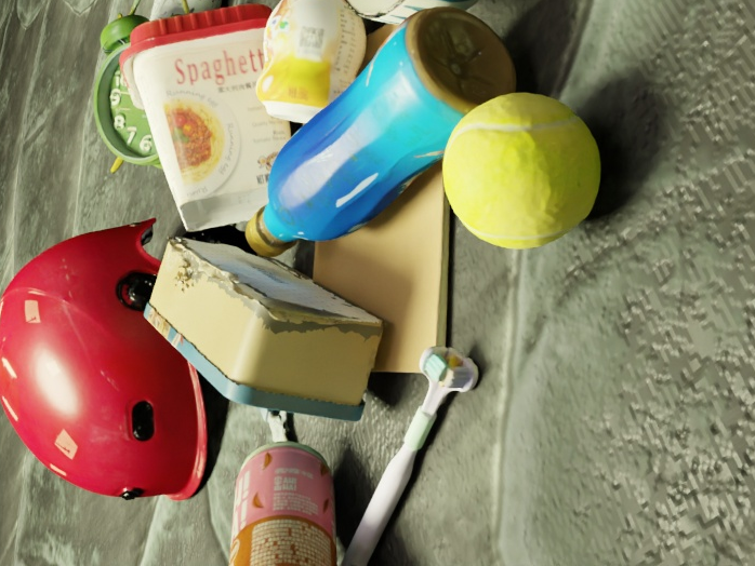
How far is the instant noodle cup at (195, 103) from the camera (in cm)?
67.3
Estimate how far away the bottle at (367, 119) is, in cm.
53.5
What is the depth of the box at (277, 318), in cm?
58.1
